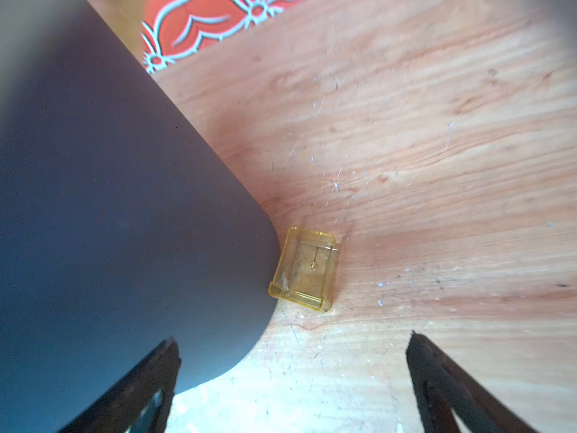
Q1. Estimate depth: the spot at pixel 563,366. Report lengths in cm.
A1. 15.4 cm

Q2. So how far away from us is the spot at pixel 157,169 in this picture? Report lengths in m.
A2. 0.109 m

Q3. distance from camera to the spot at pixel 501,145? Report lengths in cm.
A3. 21.3 cm

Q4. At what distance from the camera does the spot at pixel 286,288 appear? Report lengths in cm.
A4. 23.2 cm

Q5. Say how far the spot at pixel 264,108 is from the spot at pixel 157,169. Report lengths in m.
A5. 0.264 m

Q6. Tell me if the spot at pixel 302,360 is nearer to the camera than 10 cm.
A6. no

